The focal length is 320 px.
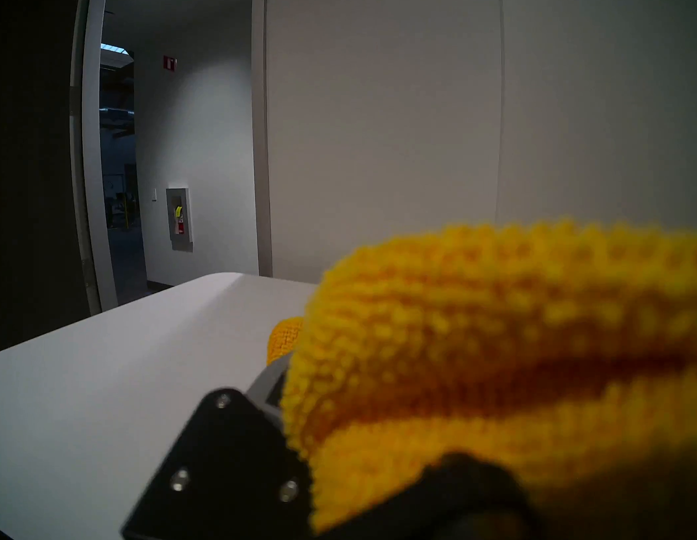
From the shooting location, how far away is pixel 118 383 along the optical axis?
26.6cm

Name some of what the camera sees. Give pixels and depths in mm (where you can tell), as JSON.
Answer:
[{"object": "cloth", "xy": [518, 357]}, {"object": "open doorway", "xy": [120, 151], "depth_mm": 3386}]

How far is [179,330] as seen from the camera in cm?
37.9

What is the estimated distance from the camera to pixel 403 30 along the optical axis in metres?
0.476

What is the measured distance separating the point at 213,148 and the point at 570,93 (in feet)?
9.063

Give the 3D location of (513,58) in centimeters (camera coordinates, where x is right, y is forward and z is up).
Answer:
(24.8, 42.4, 31.2)

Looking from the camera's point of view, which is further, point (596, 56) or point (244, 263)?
point (244, 263)

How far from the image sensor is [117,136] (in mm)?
3280

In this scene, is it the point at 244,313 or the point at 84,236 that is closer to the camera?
the point at 244,313

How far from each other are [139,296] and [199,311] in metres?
3.367

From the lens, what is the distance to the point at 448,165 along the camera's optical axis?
50.4cm

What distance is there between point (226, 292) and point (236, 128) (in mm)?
2385

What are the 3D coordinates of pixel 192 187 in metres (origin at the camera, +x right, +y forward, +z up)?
(-1.430, 2.820, 0.751)

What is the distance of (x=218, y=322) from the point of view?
0.402 meters

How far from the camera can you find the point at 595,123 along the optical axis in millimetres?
402

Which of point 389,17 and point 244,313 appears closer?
point 244,313

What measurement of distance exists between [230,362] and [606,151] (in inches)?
22.09

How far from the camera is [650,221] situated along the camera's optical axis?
402 mm
